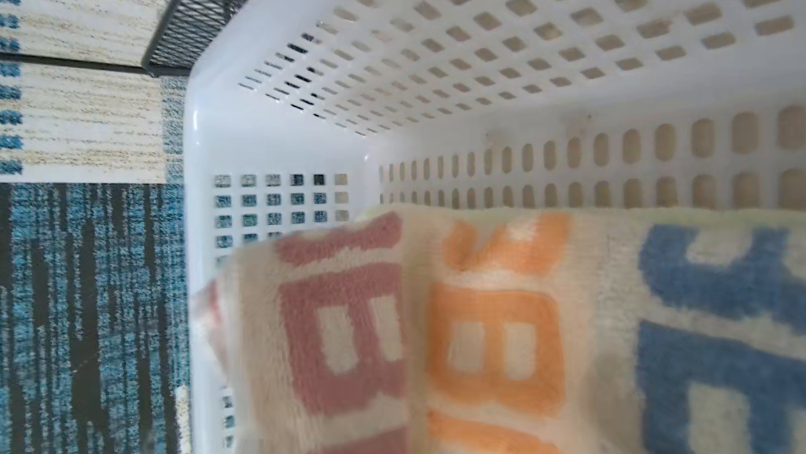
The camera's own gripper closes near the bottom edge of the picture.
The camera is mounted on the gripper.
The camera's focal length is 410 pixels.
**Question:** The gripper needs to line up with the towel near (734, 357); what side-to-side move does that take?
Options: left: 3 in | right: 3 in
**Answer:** right: 3 in

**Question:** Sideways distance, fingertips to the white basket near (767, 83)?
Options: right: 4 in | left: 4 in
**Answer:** right: 4 in

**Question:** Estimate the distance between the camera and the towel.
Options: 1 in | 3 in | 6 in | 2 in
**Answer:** 3 in

